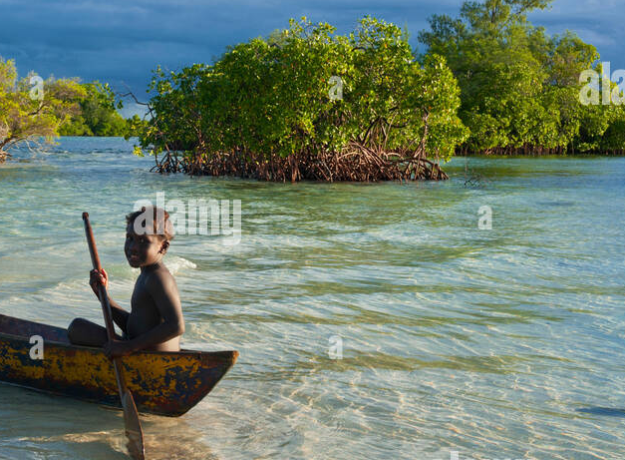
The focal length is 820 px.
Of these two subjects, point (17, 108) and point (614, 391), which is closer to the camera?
point (614, 391)

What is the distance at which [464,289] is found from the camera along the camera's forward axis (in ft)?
41.7

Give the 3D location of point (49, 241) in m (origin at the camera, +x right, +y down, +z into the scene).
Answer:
(-5.71, 0.25, 17.20)

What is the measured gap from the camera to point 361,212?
80.8 feet

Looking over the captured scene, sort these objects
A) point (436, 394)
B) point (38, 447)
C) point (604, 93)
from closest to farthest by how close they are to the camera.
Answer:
1. point (38, 447)
2. point (436, 394)
3. point (604, 93)

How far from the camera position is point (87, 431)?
604cm

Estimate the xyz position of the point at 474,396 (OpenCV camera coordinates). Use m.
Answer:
(1.41, 1.48, 7.48)

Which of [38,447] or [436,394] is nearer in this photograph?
[38,447]

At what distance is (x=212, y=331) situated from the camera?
943 centimetres

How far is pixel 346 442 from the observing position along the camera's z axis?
6.19 m

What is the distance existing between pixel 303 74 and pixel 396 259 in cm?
1927

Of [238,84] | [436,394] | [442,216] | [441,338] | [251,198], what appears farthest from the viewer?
[238,84]

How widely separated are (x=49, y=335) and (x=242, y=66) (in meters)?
28.8

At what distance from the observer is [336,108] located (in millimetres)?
34768

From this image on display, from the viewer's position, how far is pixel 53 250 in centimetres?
1589

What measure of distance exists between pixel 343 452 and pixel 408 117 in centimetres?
3253

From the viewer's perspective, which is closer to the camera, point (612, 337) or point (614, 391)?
point (614, 391)

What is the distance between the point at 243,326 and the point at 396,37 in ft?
88.5

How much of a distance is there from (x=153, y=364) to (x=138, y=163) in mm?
50770

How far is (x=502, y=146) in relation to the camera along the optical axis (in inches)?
2714

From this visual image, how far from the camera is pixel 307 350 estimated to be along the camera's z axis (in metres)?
8.76

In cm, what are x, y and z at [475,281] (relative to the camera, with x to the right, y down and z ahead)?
(253, 83, 1344)

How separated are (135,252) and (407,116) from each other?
106 ft
